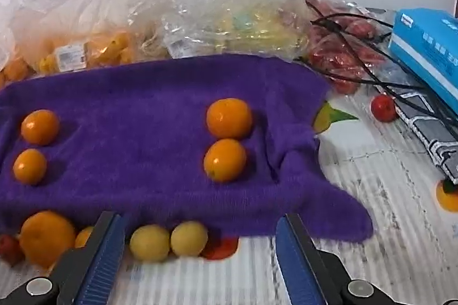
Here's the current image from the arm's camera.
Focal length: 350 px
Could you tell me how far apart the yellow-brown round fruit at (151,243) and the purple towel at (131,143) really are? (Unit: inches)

5.1 in.

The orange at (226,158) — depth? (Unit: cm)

26.6 cm.

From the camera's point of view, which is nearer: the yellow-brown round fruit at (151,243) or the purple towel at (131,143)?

The yellow-brown round fruit.

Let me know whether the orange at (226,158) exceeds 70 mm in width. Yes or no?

No.

